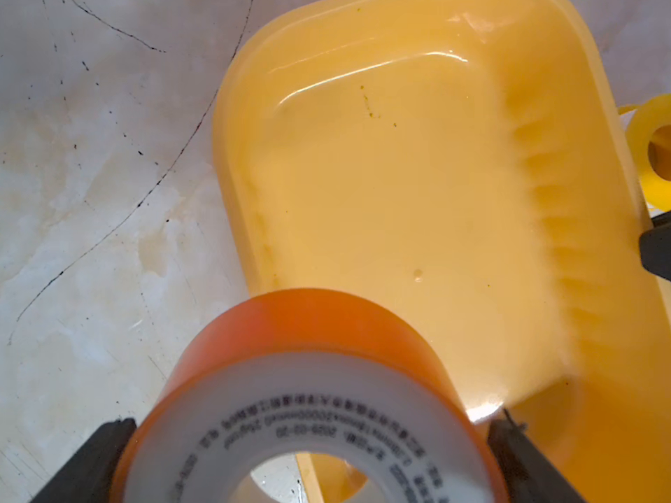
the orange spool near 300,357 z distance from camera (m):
0.07
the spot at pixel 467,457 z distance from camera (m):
0.08
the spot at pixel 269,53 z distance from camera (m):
0.18
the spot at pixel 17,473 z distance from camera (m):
0.22
